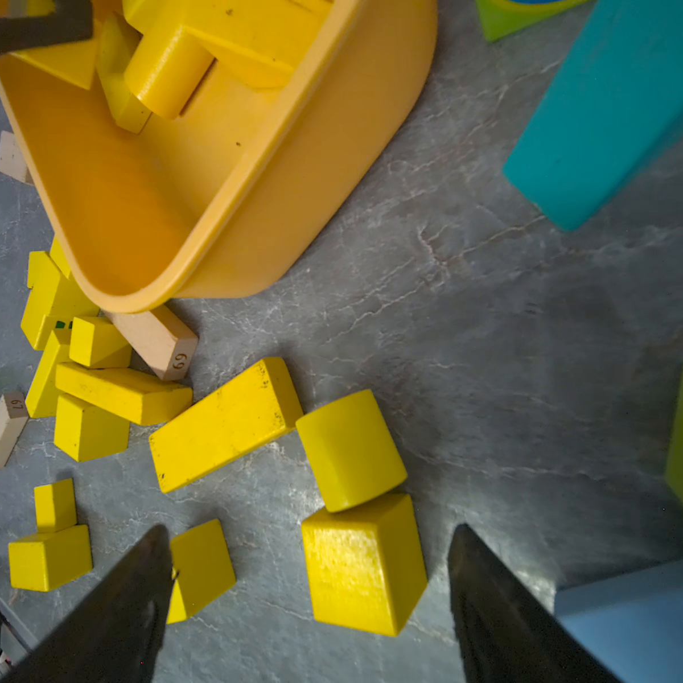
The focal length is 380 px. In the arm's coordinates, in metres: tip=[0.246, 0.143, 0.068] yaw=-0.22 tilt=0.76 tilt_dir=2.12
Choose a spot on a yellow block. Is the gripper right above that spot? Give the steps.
Yellow block: pixel (251, 411)
Going straight down, the gripper lands at: (360, 511)
Gap right in the image ~ -0.057 m
Gap up in the image ~ 0.023 m
Image right, in the arm's axes = (cos(yaw), sin(yaw)) = (cos(-0.22), sin(-0.22)) = (0.976, -0.218)
Image up, in the arm's axes = (-sin(yaw), cos(yaw)) = (0.218, 0.976)
Move = gap right * image right + gap up * image up = -0.057 * (0.976, -0.218) + 0.023 * (0.218, 0.976) = (-0.051, 0.035) m
New position = tip + move = (0.246, 0.143) + (-0.051, 0.035) = (0.195, 0.178) m
Length of the move = sqrt((-0.051)**2 + 0.035**2) = 0.062 m
Lined up (within 0.02 m)? 0.062 >= 0.02, so no
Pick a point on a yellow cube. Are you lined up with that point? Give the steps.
Yellow cube: pixel (357, 465)
Going straight down, the gripper lands at: (360, 511)
Gap right in the image ~ -0.002 m
Gap up in the image ~ 0.013 m
Image right, in the arm's axes = (cos(yaw), sin(yaw)) = (cos(-0.22), sin(-0.22)) = (0.976, -0.218)
Image up, in the arm's axes = (-sin(yaw), cos(yaw)) = (0.218, 0.976)
Move = gap right * image right + gap up * image up = -0.002 * (0.976, -0.218) + 0.013 * (0.218, 0.976) = (0.001, 0.013) m
New position = tip + move = (0.246, 0.143) + (0.001, 0.013) = (0.247, 0.156) m
Length of the move = sqrt(0.001**2 + 0.013**2) = 0.013 m
Lined up (within 0.02 m)? 0.013 < 0.02, so yes
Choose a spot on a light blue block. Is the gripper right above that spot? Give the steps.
Light blue block: pixel (650, 67)
Going straight down, the gripper lands at: (360, 511)
Gap right in the image ~ 0.071 m
Gap up in the image ~ 0.104 m
Image right, in the arm's axes = (cos(yaw), sin(yaw)) = (cos(-0.22), sin(-0.22)) = (0.976, -0.218)
Image up, in the arm's axes = (-sin(yaw), cos(yaw)) = (0.218, 0.976)
Move = gap right * image right + gap up * image up = 0.071 * (0.976, -0.218) + 0.104 * (0.218, 0.976) = (0.092, 0.086) m
New position = tip + move = (0.246, 0.143) + (0.092, 0.086) = (0.338, 0.229) m
Length of the move = sqrt(0.092**2 + 0.086**2) = 0.126 m
Lined up (within 0.02 m)? 0.126 >= 0.02, so no
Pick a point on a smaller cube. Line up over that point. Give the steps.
Smaller cube: pixel (50, 558)
Going straight down, the gripper lands at: (360, 511)
Gap right in the image ~ -0.220 m
Gap up in the image ~ -0.076 m
Image right, in the arm's axes = (cos(yaw), sin(yaw)) = (cos(-0.22), sin(-0.22)) = (0.976, -0.218)
Image up, in the arm's axes = (-sin(yaw), cos(yaw)) = (0.218, 0.976)
Move = gap right * image right + gap up * image up = -0.220 * (0.976, -0.218) + (-0.076) * (0.218, 0.976) = (-0.231, -0.026) m
New position = tip + move = (0.246, 0.143) + (-0.231, -0.026) = (0.015, 0.117) m
Length of the move = sqrt((-0.231)**2 + (-0.026)**2) = 0.232 m
Lined up before the move (within 0.02 m)? 0.232 >= 0.02, so no
